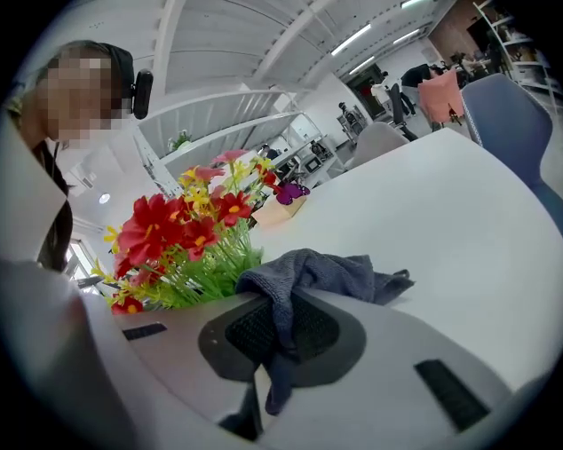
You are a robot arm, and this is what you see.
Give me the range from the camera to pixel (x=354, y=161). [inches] around 35.0 in
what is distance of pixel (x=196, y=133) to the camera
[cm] around 116.5 cm
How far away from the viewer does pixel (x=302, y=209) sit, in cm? around 44.2 cm
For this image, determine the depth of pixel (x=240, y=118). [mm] around 1516 mm
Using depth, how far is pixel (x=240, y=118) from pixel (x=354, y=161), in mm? around 1630 mm
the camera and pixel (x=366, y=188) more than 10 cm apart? yes
